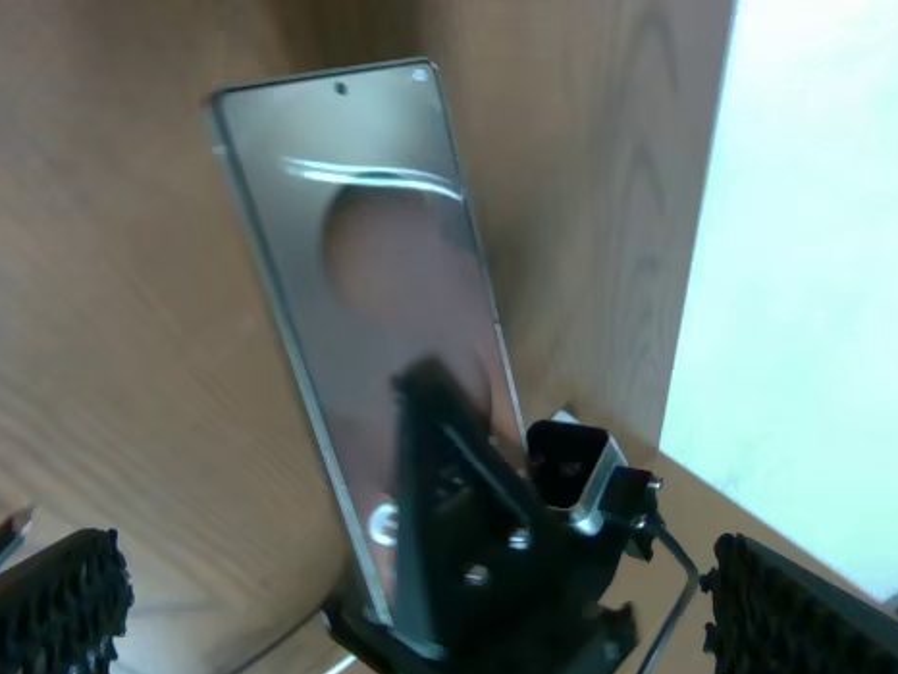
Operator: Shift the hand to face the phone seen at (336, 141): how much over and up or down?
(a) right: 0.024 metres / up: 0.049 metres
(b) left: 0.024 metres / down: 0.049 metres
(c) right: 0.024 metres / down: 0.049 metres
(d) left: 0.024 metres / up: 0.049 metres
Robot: d
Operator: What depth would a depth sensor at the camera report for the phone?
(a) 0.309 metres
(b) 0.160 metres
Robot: b
